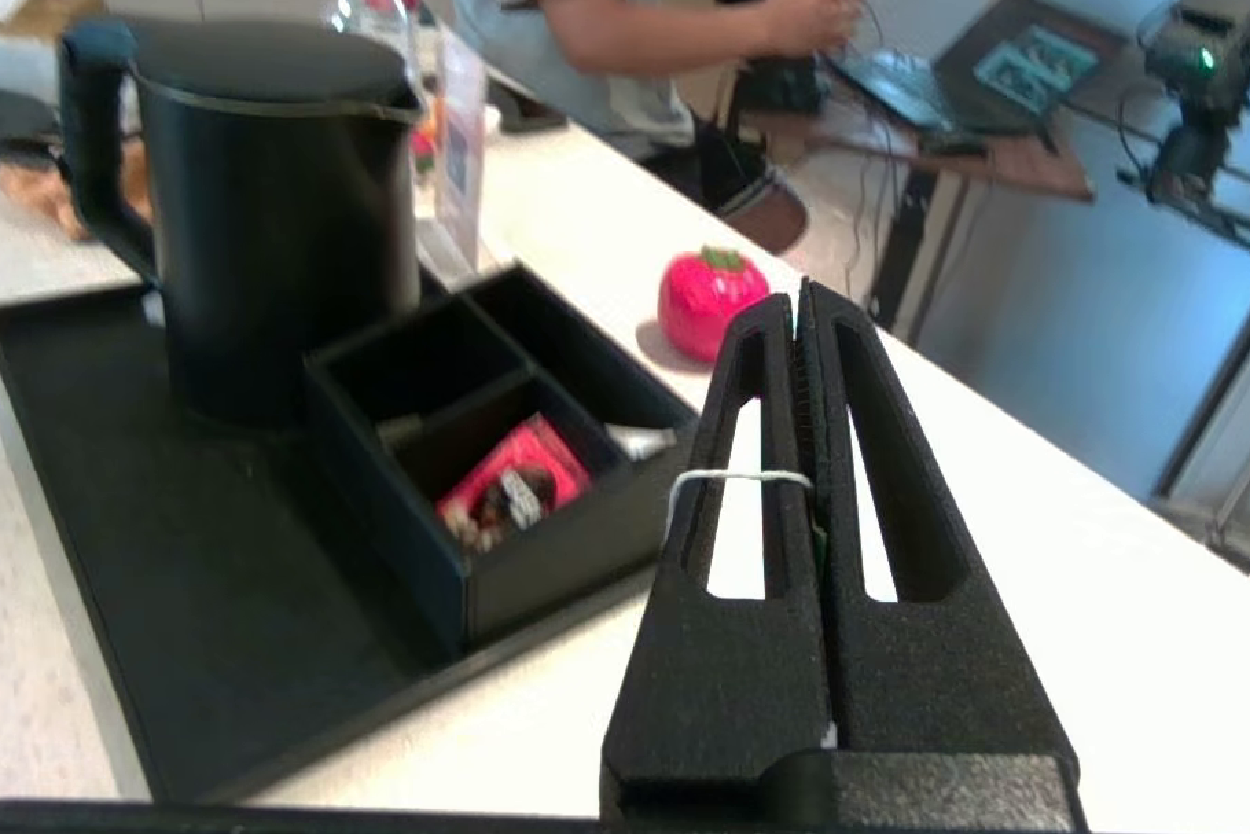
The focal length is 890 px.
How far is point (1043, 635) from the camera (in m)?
0.437
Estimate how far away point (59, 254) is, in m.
0.589
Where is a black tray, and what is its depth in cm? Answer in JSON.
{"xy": [186, 627], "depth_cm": 36.4}
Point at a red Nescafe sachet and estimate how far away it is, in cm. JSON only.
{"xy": [515, 492], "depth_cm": 39.5}
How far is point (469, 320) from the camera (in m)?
0.457
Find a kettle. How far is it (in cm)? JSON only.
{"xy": [256, 199], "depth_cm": 40.0}
